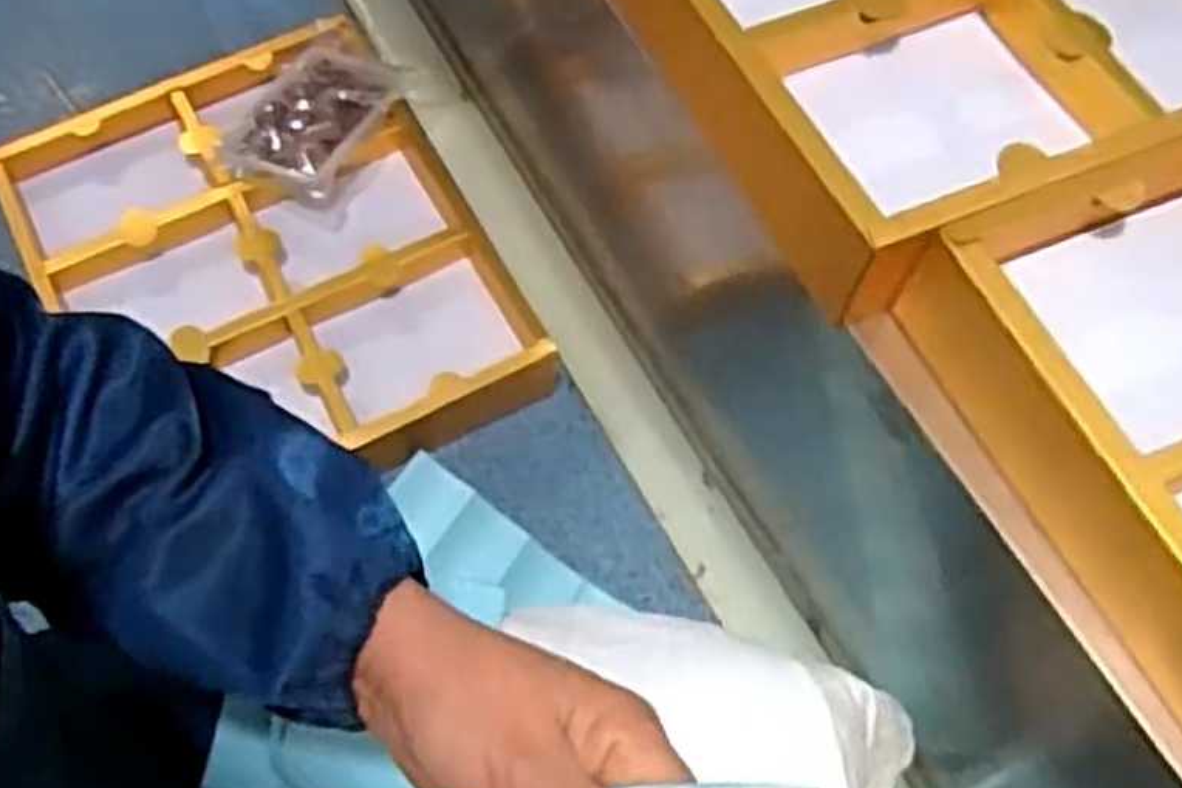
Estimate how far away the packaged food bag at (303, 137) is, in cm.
115.2
